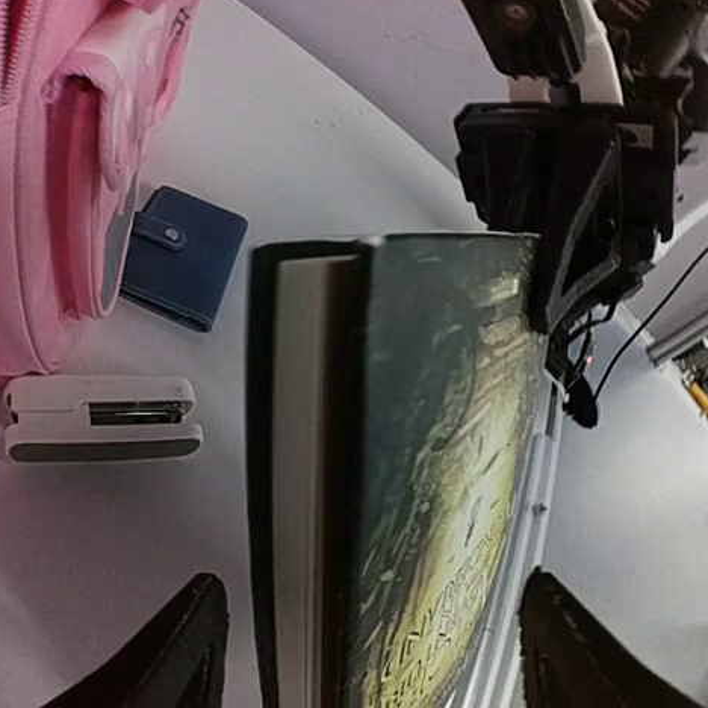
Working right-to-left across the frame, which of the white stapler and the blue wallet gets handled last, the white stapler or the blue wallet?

The white stapler

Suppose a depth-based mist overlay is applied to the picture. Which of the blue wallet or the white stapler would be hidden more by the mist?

The blue wallet

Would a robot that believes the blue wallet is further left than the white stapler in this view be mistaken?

Yes

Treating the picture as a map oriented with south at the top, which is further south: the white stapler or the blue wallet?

The blue wallet

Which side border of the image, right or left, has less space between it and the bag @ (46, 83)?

Left

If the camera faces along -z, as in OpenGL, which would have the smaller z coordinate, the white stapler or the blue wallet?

The blue wallet

